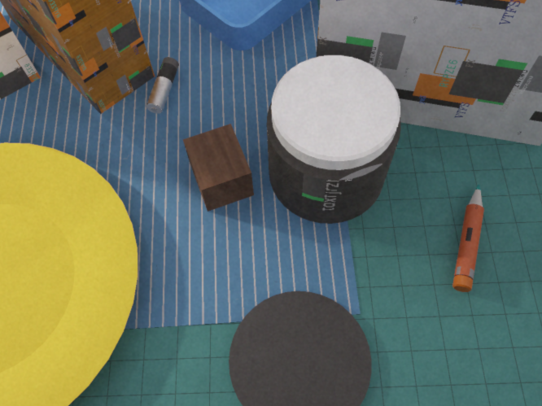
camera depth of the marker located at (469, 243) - 0.406 m
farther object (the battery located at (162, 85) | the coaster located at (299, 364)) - the battery
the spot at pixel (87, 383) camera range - 0.366 m
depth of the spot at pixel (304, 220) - 0.429 m
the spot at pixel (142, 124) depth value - 0.470 m
